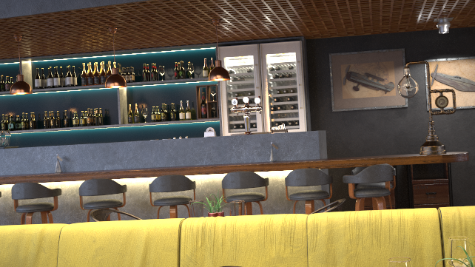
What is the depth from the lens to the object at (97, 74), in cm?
938.7
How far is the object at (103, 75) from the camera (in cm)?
937.0
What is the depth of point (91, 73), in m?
9.36
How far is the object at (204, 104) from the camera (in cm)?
922.4
